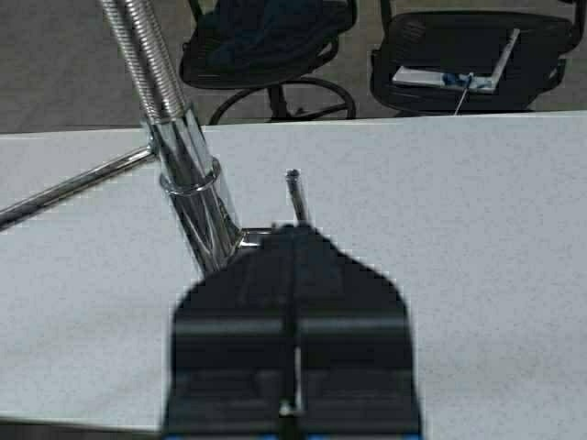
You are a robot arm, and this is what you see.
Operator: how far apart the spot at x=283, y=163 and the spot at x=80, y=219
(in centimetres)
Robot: 26.2
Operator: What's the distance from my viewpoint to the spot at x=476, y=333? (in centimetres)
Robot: 53.3
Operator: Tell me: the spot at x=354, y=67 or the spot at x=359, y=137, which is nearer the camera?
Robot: spot at x=359, y=137
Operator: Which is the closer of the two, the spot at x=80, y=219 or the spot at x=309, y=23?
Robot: spot at x=80, y=219
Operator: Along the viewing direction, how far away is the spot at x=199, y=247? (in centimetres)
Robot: 38.2
